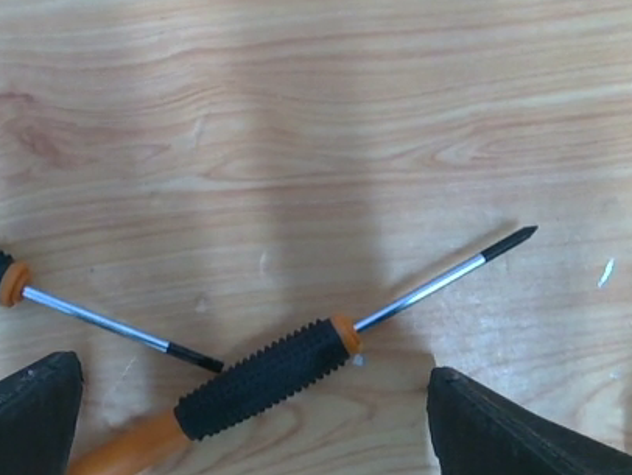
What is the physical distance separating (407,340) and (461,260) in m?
0.023

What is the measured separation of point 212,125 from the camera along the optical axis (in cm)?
14.5

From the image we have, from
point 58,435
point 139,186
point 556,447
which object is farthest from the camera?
point 139,186

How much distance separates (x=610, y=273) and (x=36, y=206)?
0.463ft

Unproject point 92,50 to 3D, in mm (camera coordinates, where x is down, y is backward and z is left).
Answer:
(-43, -141, 52)

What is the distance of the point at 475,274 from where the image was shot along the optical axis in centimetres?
15.3

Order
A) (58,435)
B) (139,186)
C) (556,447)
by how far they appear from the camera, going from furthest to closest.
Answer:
1. (139,186)
2. (58,435)
3. (556,447)

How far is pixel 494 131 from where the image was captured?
0.496ft

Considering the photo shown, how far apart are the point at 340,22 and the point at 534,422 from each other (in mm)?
96

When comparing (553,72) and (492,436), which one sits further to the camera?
(553,72)

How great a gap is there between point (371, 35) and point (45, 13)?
7.5 centimetres

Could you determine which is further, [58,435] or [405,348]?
[405,348]

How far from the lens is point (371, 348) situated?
0.498 ft

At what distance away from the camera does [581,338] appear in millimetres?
157

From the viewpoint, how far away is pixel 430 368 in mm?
153

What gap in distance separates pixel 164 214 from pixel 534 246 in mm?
90

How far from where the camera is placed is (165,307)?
0.146 m

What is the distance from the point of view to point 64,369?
128 millimetres

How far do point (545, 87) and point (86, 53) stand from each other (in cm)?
10.8

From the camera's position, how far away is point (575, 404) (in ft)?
0.518

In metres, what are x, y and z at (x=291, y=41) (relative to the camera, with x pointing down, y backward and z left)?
(-0.045, -0.145, 0.006)

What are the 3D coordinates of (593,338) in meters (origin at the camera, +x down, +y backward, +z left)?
(0.026, -0.157, -0.069)

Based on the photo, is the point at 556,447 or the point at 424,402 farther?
the point at 424,402
